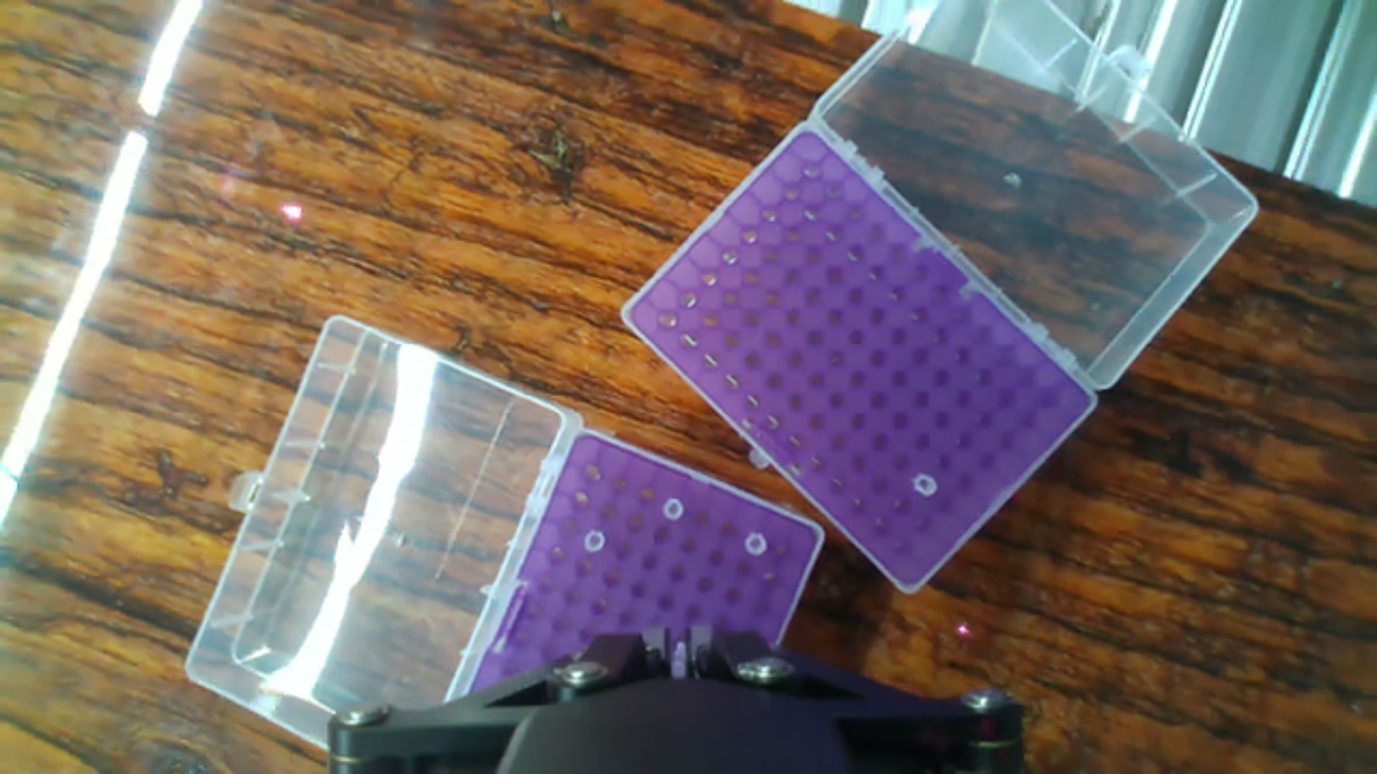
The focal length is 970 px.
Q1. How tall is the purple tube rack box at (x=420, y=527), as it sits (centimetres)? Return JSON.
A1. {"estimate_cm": 4.5}

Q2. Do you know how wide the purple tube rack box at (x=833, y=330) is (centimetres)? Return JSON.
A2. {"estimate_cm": 8.1}

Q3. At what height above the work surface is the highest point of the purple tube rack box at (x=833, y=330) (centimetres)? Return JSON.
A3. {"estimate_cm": 4.5}

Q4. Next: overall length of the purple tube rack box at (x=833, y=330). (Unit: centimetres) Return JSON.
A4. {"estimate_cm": 12.1}

